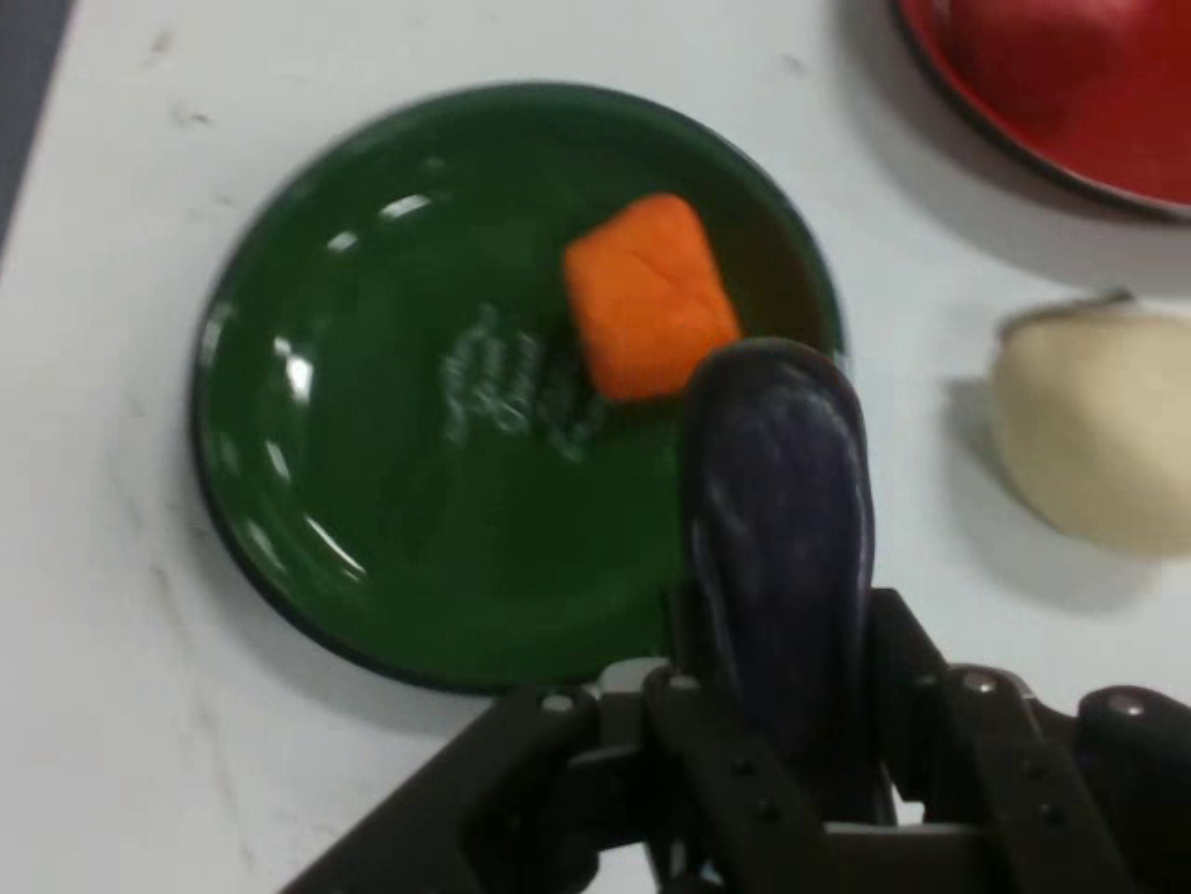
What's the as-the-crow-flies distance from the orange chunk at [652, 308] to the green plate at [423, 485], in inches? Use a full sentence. A straight line from the orange chunk at [652, 308] to the green plate at [423, 485] would be 4.1 in long.
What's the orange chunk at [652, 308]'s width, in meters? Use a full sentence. The real width of the orange chunk at [652, 308] is roughly 0.049 m.
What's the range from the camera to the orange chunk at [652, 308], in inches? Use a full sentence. The depth of the orange chunk at [652, 308] is 14.2 in.
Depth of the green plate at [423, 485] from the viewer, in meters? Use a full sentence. The distance between the lens and the green plate at [423, 485] is 0.396 m.
